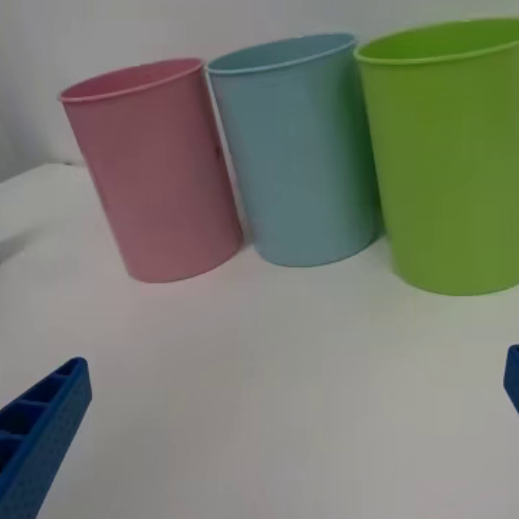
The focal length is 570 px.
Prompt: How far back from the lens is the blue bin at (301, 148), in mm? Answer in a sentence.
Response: Looking through the camera, the blue bin at (301, 148) is about 540 millimeters away.

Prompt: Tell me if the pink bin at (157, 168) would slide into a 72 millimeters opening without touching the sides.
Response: No.

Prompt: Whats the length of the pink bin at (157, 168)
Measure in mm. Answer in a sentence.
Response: Physically, the pink bin at (157, 168) is about 273 millimeters in length.

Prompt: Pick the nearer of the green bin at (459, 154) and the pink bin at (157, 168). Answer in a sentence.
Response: Comparing the green bin at (459, 154) and the pink bin at (157, 168), the smaller distance from the camera belongs to the green bin.

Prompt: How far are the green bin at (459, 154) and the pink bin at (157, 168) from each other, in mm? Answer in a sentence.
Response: The 3D distance between the green bin at (459, 154) and the pink bin at (157, 168) comes to 313 millimeters.

